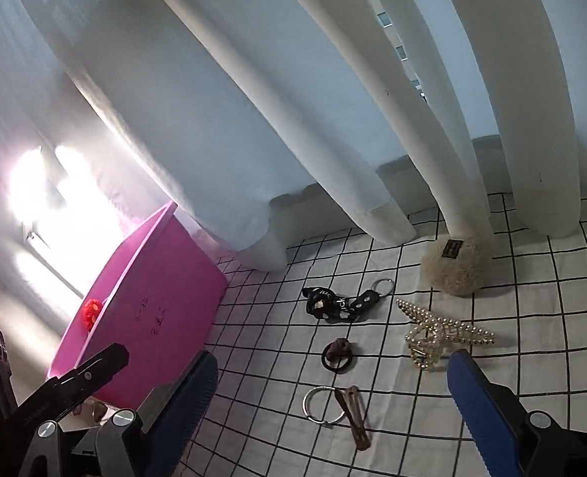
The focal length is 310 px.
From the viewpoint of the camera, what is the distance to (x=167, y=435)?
0.231 feet

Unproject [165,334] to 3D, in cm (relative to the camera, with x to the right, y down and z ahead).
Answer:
(-19.7, 13.7, 42.0)

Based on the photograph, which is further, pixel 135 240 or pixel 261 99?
pixel 135 240

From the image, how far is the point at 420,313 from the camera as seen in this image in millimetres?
275

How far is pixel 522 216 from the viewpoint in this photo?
0.942ft

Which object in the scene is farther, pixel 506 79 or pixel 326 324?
pixel 326 324

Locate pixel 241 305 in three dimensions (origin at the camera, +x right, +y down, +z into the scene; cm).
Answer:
(-8.8, 11.0, 50.3)

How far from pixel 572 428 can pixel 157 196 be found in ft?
2.387

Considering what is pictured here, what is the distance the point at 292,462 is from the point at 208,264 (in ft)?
1.230

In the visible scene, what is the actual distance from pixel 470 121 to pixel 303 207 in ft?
0.943

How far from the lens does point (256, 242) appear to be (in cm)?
48.7

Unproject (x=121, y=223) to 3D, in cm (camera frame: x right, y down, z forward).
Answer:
(-37.0, -4.3, 58.8)

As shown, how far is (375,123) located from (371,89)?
14.0 centimetres

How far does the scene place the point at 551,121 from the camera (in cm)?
18.7

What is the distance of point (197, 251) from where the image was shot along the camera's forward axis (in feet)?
1.741

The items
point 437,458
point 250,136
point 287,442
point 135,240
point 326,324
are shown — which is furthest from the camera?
point 135,240

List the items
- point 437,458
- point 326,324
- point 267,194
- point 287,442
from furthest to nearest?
1. point 267,194
2. point 326,324
3. point 287,442
4. point 437,458

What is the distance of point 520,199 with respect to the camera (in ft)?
0.886

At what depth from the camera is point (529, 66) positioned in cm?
16.7

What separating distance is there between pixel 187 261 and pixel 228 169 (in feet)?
0.552

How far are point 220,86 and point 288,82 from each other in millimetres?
159

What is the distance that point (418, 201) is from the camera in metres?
0.415

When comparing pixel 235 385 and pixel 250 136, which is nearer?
pixel 235 385
